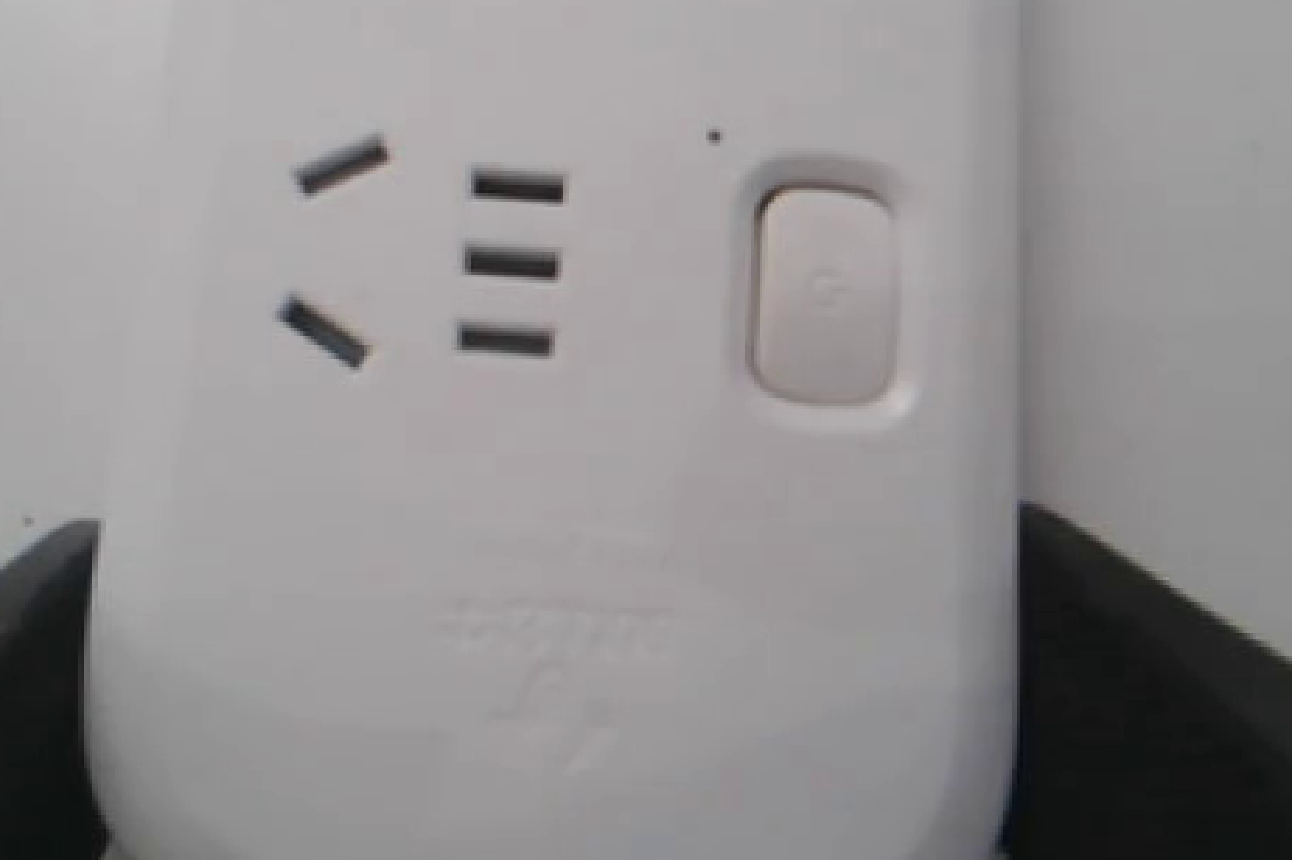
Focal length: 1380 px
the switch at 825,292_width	0.4in
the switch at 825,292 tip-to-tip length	0.7in
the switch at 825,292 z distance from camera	4.3in
